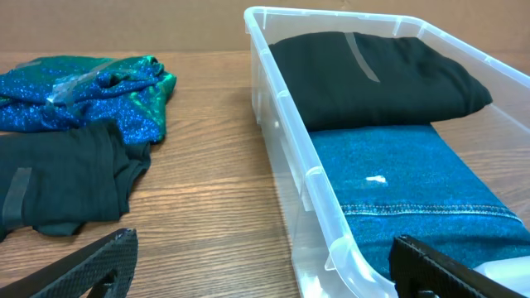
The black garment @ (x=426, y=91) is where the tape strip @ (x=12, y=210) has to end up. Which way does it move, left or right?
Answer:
right
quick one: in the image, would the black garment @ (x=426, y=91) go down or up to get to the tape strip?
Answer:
down
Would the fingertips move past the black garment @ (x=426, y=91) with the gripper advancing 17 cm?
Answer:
no
